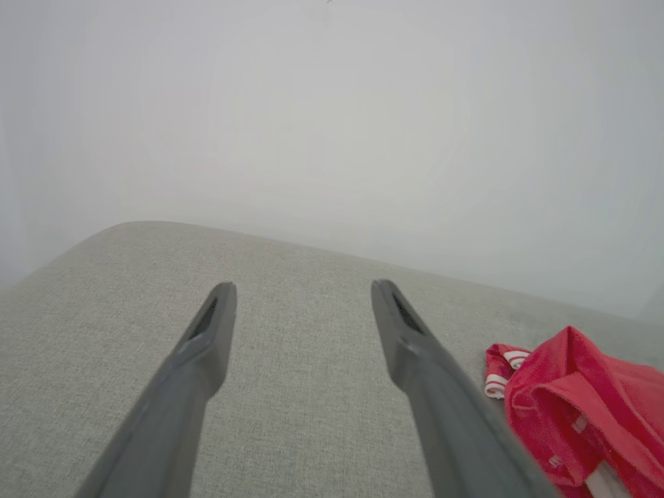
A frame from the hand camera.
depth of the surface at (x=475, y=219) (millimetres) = 665
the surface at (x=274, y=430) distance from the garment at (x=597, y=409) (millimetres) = 202
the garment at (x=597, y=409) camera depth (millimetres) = 214
